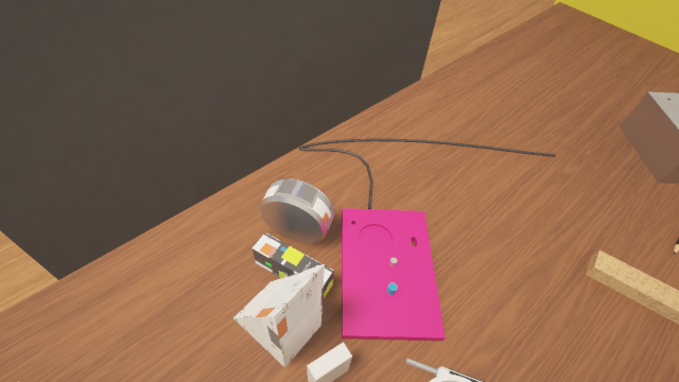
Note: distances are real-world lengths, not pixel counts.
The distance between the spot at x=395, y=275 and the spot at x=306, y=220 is 12 cm.
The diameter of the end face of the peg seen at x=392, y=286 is 1 cm.
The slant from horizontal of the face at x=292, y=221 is 90°.
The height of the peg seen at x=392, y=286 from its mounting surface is 1 cm.
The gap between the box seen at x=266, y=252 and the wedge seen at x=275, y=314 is 1 cm.
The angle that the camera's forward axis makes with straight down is 39°.
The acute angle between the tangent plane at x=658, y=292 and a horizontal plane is 0°.
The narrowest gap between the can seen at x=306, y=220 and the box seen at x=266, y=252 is 2 cm.
